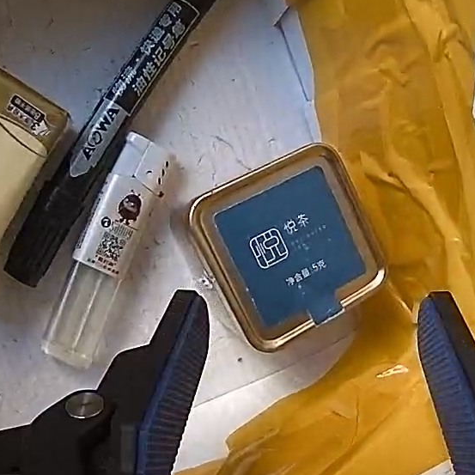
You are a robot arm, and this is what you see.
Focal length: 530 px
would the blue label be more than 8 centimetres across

No.

